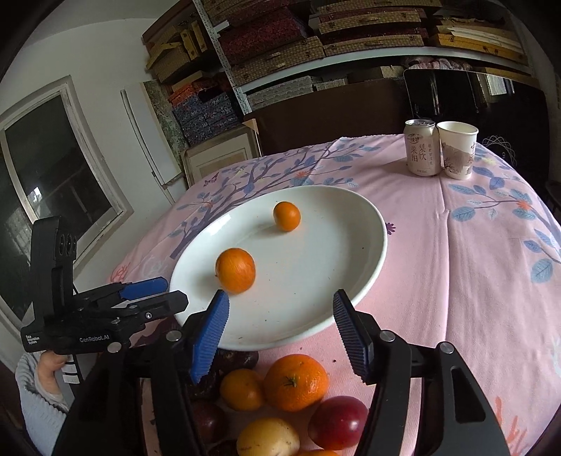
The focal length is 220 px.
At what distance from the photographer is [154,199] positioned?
1.289m

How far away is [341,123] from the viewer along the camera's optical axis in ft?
3.186

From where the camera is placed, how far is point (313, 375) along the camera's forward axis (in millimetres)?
119

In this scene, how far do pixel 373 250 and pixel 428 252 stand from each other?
7.0 centimetres

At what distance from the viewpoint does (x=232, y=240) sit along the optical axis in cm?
32.1

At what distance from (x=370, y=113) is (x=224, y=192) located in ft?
2.794

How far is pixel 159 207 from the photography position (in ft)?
4.328

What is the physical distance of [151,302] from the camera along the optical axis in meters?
0.142

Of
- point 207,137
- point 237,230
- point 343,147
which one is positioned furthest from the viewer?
point 207,137

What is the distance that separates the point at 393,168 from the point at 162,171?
147.8cm

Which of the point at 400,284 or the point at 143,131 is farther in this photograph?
the point at 143,131

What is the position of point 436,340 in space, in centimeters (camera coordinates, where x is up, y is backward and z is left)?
(-7.9, -12.3, -12.0)

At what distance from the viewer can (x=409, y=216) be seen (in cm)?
23.9

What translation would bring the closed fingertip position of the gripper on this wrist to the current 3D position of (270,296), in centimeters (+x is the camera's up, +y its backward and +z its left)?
(-2.2, -8.6, 1.3)

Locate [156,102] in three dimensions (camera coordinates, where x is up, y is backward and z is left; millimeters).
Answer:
(1001, -1153, 921)

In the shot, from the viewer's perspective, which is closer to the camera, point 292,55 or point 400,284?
point 400,284

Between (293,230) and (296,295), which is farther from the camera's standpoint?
(293,230)

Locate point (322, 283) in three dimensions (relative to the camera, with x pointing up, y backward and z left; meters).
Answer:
(-0.043, -0.205, -0.039)

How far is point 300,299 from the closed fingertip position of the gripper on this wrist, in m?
0.075

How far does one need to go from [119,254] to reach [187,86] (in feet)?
4.034

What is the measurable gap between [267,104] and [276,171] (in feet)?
2.810

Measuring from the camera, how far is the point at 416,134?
0.259 meters

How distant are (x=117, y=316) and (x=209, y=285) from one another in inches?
5.39

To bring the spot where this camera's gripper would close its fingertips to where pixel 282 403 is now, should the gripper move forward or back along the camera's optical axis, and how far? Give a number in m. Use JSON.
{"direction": "back", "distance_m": 0.019}

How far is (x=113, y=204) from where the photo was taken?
108.0 centimetres

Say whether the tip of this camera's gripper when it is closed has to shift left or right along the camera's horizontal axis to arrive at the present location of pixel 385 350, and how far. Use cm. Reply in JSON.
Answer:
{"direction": "right", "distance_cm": 3.5}

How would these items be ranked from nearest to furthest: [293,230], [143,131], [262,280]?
[262,280] < [293,230] < [143,131]
